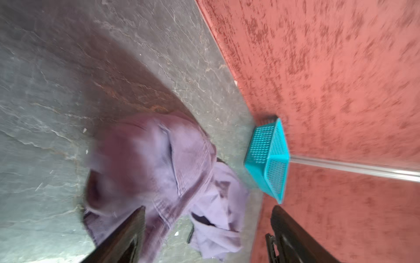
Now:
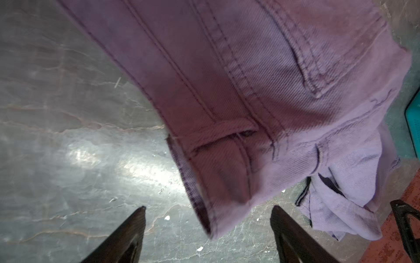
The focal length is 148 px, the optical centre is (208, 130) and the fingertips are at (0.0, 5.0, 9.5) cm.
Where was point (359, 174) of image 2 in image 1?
[214, 209]
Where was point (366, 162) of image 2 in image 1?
[214, 201]
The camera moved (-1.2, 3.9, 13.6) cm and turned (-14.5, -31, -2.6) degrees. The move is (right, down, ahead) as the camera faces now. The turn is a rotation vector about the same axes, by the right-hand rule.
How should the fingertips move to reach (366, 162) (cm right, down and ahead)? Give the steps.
In image 1: (214, 201)
Lens distortion: small
Without the rotation = (214, 201) rotated by (14.5, 31, 2.6) degrees = (298, 169)
Disparity in x = 298 − 366 = -68 px
Pixels from centre = 298 − 208 = 90 px
Depth = (focal length × move right − pixels from centre × move ahead) ÷ disparity = (148 × (-1.2) − 90 × 13.6) ÷ (-68) = (-177.6 − 1224) ÷ (-68) = -1401.6 ÷ (-68) = 20.6 cm
Right of the camera ≈ 22.1 cm
Down from the camera ≈ 4.3 cm
Offset = (right, down, depth) − fingertips = (22.1, 4.3, 20.6) − (0.0, 5.0, 9.5) = (22.1, -0.7, 11.1) cm
Would the fingertips close on that exact spot? no
